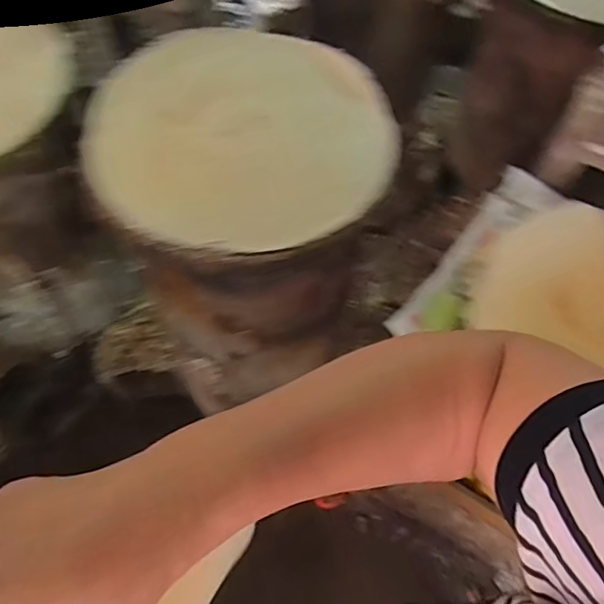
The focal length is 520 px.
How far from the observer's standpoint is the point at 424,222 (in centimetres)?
141.3

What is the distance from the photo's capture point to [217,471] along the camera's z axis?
0.629ft

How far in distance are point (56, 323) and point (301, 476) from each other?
0.857 meters

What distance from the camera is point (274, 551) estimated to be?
116.9 centimetres

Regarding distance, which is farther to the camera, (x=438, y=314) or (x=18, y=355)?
(x=18, y=355)

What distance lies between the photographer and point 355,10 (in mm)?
1130

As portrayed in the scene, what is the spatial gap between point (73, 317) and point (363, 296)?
0.779m

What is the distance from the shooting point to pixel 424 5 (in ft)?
3.741

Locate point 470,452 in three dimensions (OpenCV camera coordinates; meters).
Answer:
(0.084, 0.075, 0.257)

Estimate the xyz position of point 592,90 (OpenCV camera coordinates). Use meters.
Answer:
(0.467, -0.339, 0.829)

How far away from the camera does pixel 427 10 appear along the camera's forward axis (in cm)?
115.3

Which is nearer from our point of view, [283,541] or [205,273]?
[205,273]

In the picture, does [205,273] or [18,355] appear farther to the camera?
[18,355]

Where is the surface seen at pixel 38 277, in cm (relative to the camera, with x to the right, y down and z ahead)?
(-42.6, -4.0, 83.6)

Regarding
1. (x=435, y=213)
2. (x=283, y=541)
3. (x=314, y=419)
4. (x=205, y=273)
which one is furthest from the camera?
(x=435, y=213)

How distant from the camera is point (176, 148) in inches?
24.66

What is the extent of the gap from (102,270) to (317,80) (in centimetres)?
52.4

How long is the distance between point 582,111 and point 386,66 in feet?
1.789

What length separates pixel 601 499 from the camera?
184 mm

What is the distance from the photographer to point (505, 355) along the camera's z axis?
26.9 centimetres

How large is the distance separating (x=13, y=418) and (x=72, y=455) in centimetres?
16.1

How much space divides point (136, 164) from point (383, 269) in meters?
0.909

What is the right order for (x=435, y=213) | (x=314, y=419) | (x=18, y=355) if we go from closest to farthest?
(x=314, y=419) < (x=18, y=355) < (x=435, y=213)
